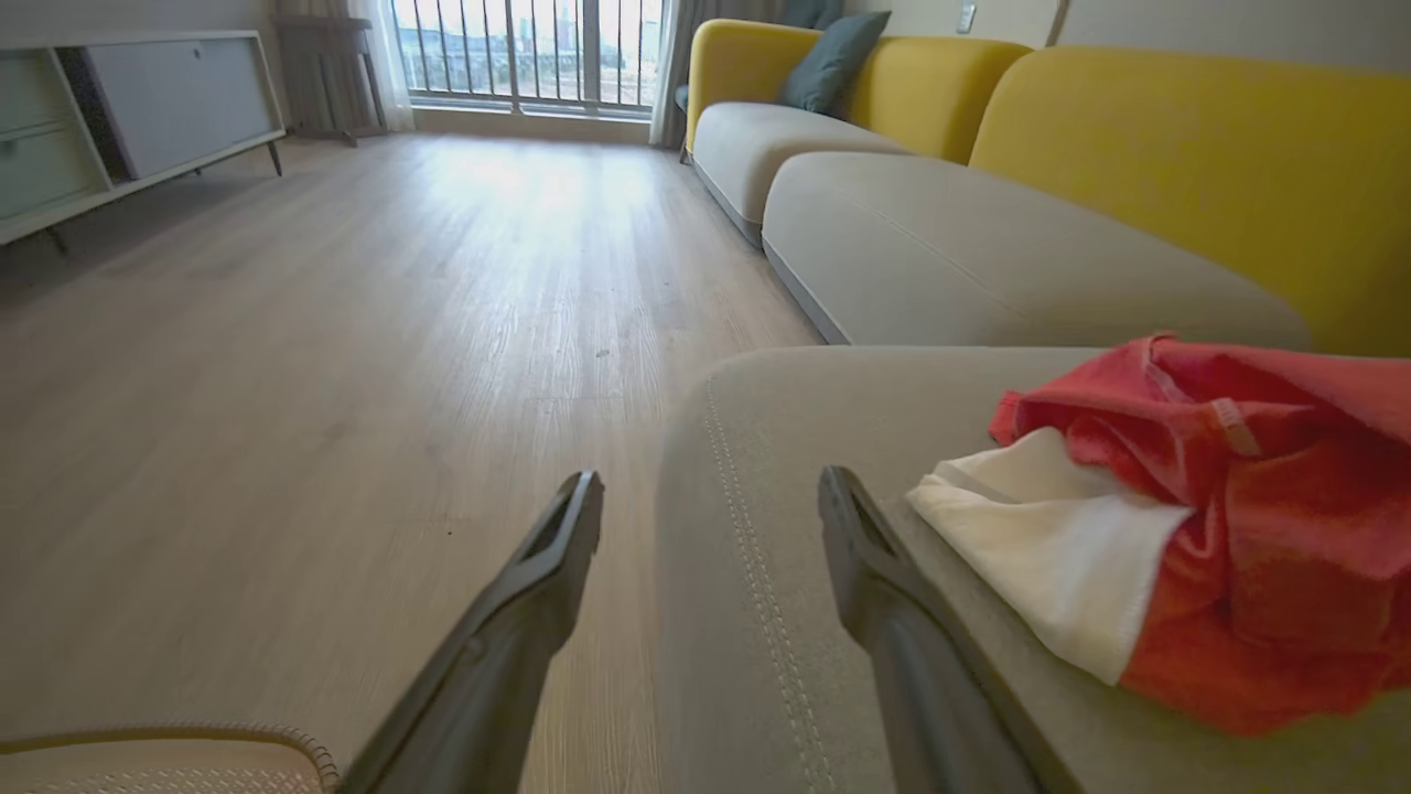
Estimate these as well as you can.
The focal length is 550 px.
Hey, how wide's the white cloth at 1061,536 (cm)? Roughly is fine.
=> 11 cm
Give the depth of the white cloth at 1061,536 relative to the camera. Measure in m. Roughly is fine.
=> 0.24 m
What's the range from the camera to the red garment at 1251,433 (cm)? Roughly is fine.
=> 20 cm
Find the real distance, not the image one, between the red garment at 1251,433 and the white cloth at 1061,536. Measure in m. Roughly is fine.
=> 0.08 m
